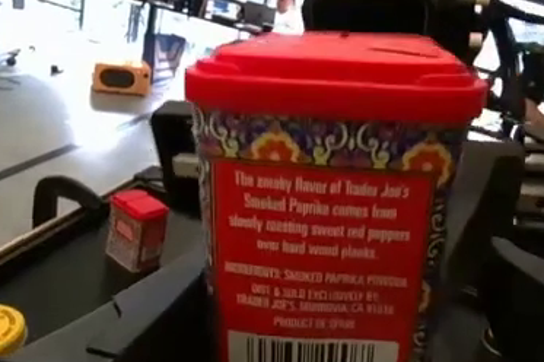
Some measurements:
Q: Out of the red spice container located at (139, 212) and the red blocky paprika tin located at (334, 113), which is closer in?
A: The red blocky paprika tin
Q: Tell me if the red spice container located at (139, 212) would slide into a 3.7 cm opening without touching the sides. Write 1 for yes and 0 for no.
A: 0
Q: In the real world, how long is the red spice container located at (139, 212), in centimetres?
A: 10.9 cm
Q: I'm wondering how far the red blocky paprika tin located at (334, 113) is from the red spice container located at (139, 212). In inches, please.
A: 23.0 in
